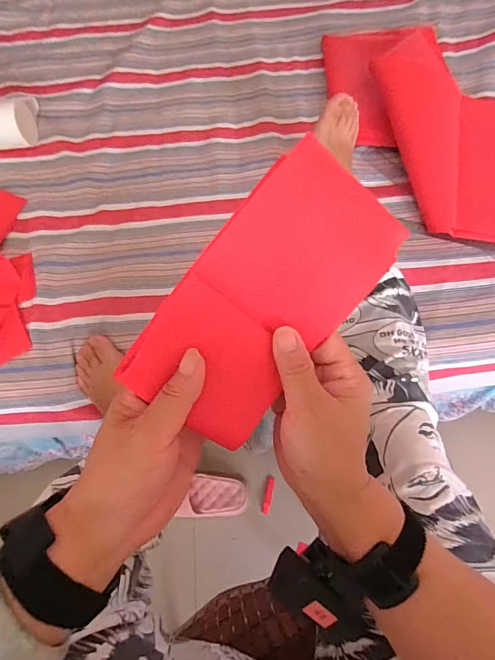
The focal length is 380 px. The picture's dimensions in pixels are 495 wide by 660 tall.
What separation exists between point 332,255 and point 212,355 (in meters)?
0.099

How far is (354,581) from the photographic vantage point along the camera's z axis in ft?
0.795

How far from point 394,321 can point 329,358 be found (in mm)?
271

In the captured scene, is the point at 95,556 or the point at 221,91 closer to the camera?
the point at 95,556

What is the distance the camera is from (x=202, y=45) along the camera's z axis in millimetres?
785

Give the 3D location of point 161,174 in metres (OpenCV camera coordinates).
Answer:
(-0.149, -0.270, 0.665)

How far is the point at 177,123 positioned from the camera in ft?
2.317

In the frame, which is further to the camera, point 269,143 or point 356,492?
point 269,143

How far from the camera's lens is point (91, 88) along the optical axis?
74.7cm

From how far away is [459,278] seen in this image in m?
0.589

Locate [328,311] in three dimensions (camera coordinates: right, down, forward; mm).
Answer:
(52, -12, 247)

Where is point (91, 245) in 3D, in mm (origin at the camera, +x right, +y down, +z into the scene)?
(-254, -138, 622)

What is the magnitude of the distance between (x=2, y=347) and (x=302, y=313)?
1.647 ft

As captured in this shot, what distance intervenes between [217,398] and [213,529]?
0.798 m

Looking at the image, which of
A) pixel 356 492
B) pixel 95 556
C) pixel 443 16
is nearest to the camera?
pixel 95 556

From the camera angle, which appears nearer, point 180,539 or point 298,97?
point 298,97

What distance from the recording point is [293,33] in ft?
2.560

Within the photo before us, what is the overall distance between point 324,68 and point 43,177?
1.880 ft

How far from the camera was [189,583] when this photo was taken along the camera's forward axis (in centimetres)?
87.3

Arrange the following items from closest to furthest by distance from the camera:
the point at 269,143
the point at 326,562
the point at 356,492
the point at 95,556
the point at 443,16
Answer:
the point at 95,556
the point at 356,492
the point at 326,562
the point at 269,143
the point at 443,16

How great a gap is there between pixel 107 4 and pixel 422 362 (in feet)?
3.256

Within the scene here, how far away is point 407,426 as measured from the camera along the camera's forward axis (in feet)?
1.338

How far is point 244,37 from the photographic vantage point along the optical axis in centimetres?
78.7
